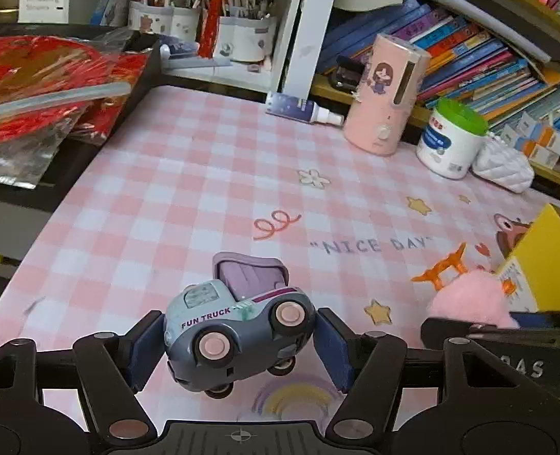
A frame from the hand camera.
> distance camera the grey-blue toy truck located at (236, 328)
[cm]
Close to 12.1 cm.
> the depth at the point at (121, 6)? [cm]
Looks like 63.6 cm.
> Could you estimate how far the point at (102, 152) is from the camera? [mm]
The point at (102, 152) sits about 397 mm away.
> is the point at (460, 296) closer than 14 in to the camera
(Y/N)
Y
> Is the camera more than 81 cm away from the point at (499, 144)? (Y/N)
N
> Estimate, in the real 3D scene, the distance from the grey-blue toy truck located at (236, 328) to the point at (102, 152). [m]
Somewhere around 0.353 m.
